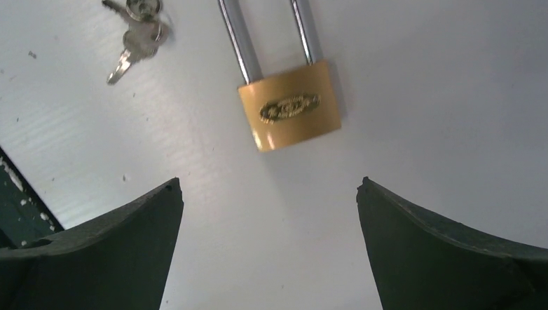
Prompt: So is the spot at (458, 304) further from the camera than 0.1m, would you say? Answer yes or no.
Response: No

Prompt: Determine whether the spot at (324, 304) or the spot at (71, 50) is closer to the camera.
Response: spot at (71, 50)

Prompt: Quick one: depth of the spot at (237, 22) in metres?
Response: 0.183

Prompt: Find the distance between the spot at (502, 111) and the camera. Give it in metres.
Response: 0.202

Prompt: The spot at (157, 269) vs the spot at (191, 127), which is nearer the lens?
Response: spot at (157, 269)

